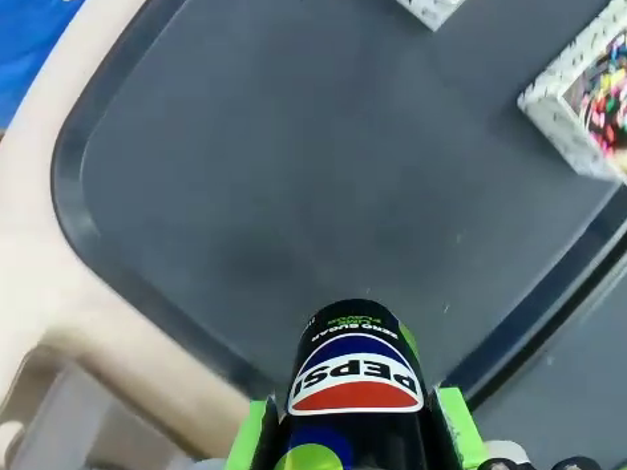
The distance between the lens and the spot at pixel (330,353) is 15 cm.
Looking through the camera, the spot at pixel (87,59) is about 24 cm away.
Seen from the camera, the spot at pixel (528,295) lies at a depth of 24 cm.
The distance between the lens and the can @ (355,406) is 12 cm.
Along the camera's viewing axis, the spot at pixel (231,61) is 23 cm out.
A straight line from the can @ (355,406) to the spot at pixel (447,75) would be 17 cm long.
